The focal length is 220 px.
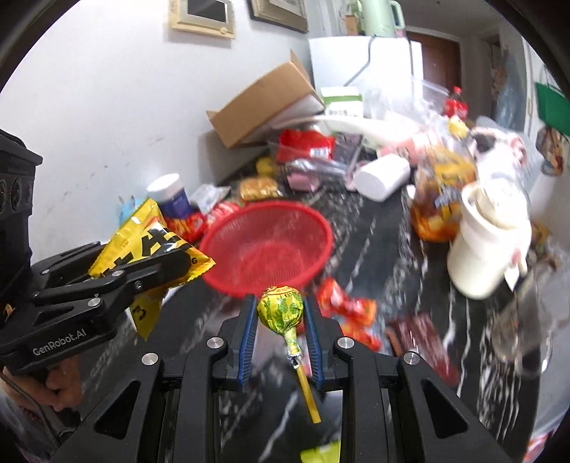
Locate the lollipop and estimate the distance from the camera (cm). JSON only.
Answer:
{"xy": [280, 309], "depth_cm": 10.8}

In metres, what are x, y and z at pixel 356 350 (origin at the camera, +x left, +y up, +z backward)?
(-0.029, -0.041, -0.072)

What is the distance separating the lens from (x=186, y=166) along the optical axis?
1.561ft

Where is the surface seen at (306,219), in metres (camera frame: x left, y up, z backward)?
(-0.039, 0.035, -0.324)

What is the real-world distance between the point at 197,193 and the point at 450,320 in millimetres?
527

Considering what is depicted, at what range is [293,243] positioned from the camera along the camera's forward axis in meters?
0.35

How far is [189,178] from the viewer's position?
1.625ft

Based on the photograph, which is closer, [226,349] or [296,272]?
[226,349]

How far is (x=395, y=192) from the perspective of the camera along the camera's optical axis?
42.9 cm

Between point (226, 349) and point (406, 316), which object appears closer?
point (226, 349)

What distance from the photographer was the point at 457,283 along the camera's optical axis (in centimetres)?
22.9

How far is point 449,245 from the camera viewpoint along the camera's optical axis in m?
0.29

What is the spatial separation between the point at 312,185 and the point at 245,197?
0.488 ft

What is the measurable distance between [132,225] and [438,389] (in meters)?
0.19

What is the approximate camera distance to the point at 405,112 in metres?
0.45

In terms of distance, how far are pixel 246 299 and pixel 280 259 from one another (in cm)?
21.9

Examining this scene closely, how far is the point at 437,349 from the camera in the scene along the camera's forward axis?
0.16m

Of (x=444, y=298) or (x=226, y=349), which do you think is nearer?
(x=226, y=349)
